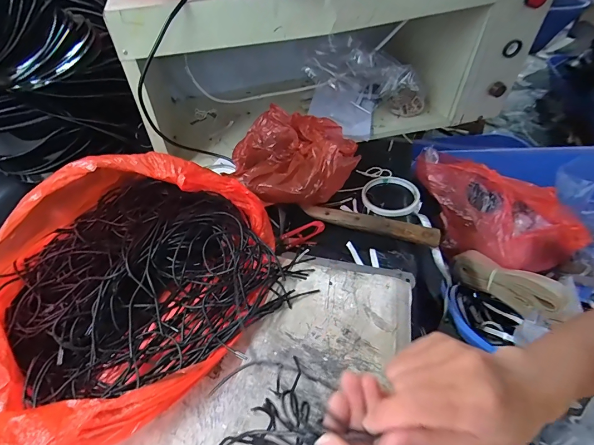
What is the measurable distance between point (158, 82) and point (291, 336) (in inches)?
26.09

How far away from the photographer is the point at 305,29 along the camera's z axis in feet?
1.638

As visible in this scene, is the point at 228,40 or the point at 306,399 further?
the point at 228,40

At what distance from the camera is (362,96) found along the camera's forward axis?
0.662 meters

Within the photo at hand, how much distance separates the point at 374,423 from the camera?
0.218 metres

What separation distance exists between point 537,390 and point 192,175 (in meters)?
0.344

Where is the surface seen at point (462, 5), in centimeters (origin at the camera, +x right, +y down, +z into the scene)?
(25.7, -34.1, 55.9)

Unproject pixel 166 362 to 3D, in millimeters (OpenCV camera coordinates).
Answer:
(-134, 144, 335)

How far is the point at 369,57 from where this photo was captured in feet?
2.084

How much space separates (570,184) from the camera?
0.819 meters

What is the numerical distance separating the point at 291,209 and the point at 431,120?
375 mm

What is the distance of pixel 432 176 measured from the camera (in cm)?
68.7

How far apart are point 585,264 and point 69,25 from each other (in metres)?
1.013

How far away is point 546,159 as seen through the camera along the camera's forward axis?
0.814 meters

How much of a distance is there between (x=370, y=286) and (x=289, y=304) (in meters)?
0.101

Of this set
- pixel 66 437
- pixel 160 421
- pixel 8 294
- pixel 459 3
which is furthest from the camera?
pixel 459 3

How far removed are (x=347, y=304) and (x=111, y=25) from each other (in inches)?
18.29

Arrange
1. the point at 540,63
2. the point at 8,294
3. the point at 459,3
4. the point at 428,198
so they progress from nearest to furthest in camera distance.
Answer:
the point at 8,294 < the point at 459,3 < the point at 428,198 < the point at 540,63

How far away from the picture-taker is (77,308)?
33.9 centimetres

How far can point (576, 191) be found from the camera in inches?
32.16

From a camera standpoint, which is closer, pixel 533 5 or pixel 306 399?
pixel 306 399

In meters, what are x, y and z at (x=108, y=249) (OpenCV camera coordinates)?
(-0.222, 0.032, 0.379)

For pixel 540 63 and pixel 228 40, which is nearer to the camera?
pixel 228 40
